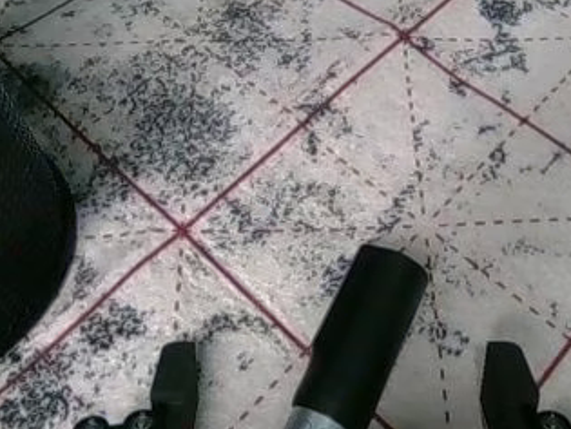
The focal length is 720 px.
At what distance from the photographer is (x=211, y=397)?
188 millimetres

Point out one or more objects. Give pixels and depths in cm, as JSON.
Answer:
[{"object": "marker", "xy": [348, 339], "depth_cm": 17.7}]

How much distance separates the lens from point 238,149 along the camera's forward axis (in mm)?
222

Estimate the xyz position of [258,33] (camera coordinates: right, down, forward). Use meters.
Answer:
(-0.009, -0.063, 0.244)

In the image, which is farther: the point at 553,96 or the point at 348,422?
the point at 553,96

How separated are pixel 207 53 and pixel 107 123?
42mm

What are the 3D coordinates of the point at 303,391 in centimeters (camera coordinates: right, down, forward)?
(0.4, 4.2, 17.4)

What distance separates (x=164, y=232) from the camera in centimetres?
21.0

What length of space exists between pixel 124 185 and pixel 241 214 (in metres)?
0.037

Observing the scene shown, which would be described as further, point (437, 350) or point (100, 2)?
point (100, 2)

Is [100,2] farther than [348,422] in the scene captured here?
Yes

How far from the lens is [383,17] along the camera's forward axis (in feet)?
0.806

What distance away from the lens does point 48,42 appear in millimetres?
245

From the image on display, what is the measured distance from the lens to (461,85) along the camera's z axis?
23.0cm

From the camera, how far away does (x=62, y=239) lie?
0.206 metres

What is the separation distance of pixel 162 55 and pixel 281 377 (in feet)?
0.381

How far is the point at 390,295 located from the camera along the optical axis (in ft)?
0.599

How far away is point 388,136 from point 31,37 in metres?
0.129
